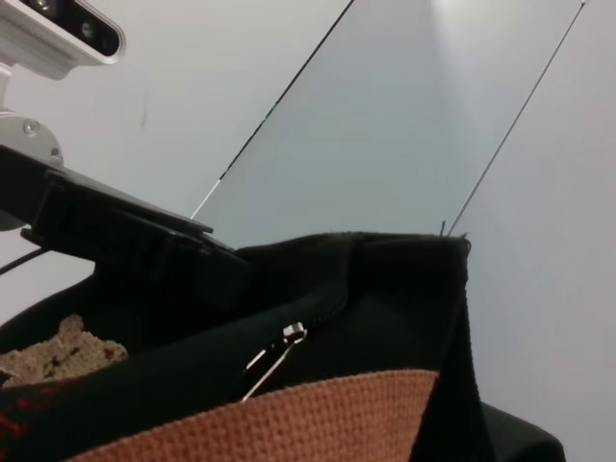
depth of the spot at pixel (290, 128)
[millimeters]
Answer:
The spot at pixel (290, 128) sits about 899 mm away.
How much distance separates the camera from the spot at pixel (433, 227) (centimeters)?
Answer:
That's 68.6 cm.
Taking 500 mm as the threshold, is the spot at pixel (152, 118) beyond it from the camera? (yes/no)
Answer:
Yes
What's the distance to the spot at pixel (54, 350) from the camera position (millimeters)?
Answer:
Its depth is about 203 mm.
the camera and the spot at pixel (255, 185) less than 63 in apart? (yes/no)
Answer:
Yes
